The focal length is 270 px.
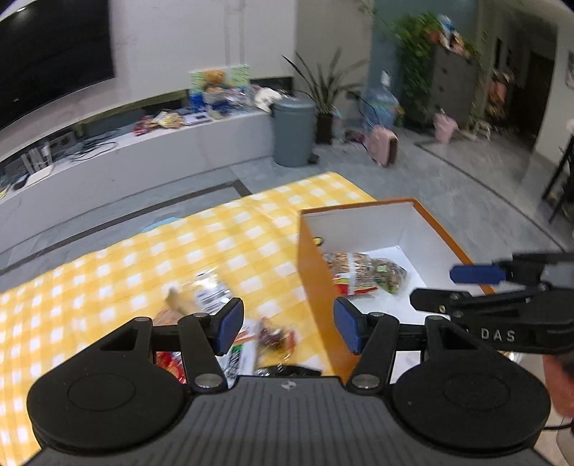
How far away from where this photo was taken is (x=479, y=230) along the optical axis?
1.201 m

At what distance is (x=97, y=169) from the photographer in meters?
1.128

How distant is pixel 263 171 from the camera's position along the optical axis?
153.6 centimetres

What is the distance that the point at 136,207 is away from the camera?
125.9 cm

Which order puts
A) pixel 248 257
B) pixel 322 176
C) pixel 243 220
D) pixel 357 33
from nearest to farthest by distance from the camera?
pixel 248 257, pixel 243 220, pixel 322 176, pixel 357 33

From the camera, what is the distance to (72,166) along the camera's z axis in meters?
1.033

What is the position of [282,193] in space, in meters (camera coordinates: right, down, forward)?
(-0.013, -0.103, 0.603)

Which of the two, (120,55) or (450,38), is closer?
(120,55)

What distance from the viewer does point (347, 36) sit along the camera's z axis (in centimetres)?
158.3

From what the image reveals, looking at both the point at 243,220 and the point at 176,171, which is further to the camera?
the point at 176,171

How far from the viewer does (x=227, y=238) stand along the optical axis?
48.4cm

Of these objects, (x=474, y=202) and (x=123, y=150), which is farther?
(x=474, y=202)

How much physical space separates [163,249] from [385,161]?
1.539 m

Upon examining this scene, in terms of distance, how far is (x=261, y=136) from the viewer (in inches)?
60.73

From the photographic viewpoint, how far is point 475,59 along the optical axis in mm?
1884

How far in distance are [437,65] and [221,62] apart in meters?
1.840

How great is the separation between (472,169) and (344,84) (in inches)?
49.57

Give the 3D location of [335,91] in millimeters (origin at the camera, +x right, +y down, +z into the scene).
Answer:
(322, -1000, 1607)

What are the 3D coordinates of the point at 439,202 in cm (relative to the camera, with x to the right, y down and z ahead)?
(88.9, -21.2, 138.1)

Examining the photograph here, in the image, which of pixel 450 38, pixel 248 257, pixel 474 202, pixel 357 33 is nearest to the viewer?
pixel 248 257

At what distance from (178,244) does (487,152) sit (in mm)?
3056

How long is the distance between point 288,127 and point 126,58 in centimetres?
105.8

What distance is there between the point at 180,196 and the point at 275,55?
1117 millimetres
